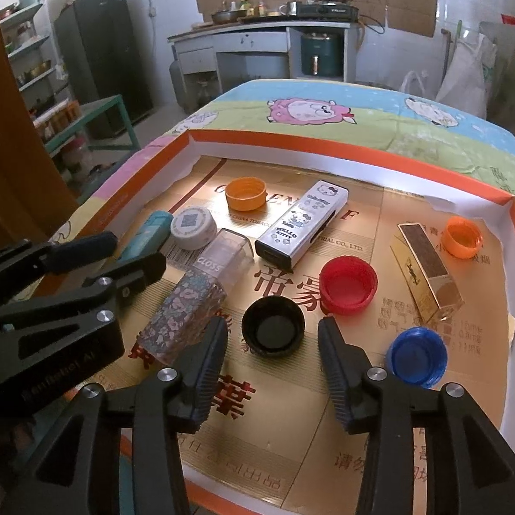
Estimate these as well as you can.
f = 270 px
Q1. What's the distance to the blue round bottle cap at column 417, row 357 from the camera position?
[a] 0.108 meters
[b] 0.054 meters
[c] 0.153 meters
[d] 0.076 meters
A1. a

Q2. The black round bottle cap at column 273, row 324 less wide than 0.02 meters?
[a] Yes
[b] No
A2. b

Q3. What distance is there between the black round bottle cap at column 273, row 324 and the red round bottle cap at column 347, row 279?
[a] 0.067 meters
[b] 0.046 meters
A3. b

